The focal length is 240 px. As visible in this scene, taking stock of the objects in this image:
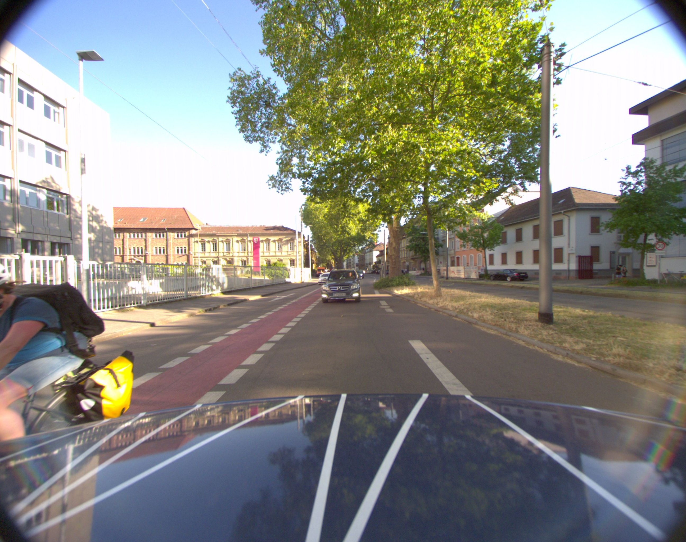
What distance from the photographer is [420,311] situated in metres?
9.21

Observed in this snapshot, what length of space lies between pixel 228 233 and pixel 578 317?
192 ft

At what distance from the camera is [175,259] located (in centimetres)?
5393

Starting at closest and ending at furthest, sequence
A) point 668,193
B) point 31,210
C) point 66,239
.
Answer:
point 668,193
point 31,210
point 66,239

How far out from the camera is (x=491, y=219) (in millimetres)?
33984

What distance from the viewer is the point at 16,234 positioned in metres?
21.3

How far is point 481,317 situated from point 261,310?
8597mm

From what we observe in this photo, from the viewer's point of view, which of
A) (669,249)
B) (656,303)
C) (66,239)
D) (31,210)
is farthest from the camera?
(66,239)

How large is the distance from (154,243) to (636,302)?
231 feet

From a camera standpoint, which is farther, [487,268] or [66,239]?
[487,268]

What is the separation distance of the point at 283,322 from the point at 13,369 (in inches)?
262

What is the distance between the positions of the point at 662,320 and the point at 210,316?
1566 cm

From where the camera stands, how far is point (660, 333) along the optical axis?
5.31 metres

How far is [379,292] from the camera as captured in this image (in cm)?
1694

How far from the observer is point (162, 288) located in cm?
1702

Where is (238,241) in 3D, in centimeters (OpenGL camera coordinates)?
(-2424, 736, -5494)

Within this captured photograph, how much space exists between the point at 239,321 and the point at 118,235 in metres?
64.7

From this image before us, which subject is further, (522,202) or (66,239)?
(522,202)

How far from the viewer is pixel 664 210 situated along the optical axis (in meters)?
16.7

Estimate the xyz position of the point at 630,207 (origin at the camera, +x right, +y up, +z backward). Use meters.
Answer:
(19.95, 4.60, -16.80)

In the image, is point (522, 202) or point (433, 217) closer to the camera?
point (433, 217)

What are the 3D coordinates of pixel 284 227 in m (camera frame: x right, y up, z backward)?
(-14.55, 11.06, -58.53)

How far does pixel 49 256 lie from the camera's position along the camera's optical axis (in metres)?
23.9
